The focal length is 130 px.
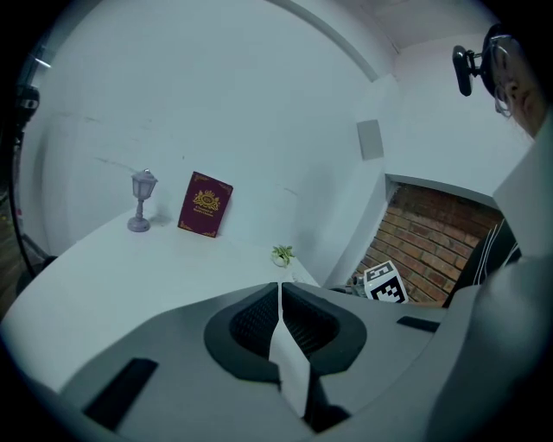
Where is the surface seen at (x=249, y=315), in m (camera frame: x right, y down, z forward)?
(-0.016, 0.053, 0.061)

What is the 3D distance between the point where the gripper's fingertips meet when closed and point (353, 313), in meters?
0.068

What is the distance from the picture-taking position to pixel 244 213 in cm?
55.8

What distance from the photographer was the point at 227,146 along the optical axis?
0.448 meters

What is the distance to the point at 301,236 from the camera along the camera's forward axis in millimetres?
706

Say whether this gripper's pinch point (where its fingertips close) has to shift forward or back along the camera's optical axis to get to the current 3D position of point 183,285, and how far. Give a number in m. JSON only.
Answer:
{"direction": "forward", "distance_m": 0.131}

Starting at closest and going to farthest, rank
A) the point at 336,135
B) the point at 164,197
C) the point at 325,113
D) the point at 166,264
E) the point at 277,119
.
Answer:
the point at 166,264 < the point at 164,197 < the point at 277,119 < the point at 325,113 < the point at 336,135

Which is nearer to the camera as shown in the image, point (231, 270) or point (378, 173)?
point (231, 270)

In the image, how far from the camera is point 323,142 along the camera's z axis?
1.904ft

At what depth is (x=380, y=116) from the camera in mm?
483

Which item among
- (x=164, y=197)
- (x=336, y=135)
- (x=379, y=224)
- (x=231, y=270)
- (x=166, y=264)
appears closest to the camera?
(x=166, y=264)

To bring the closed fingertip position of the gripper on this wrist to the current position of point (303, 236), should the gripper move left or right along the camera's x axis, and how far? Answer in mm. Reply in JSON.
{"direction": "right", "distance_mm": 137}

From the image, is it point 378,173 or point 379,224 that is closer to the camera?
point 378,173

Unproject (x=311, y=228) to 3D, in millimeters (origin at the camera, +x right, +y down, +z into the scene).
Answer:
(189, 48, 715)

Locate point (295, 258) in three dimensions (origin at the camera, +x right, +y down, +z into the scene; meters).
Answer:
(0.092, 0.206, 0.670)

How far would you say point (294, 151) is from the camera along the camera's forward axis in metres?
0.547

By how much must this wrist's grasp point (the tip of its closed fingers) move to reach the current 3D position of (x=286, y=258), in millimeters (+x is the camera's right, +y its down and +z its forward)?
(26, 100, 391)

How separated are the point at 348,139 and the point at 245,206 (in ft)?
2.239

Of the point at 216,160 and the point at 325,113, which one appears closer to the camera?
the point at 216,160

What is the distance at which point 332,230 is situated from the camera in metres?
0.761

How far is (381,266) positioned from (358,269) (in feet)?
2.083

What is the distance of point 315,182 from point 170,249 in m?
0.661

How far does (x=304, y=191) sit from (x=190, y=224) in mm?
525

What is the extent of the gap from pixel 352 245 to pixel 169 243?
839 mm

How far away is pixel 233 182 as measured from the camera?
1.645 ft

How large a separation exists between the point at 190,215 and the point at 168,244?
144mm

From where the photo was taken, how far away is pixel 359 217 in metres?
0.639
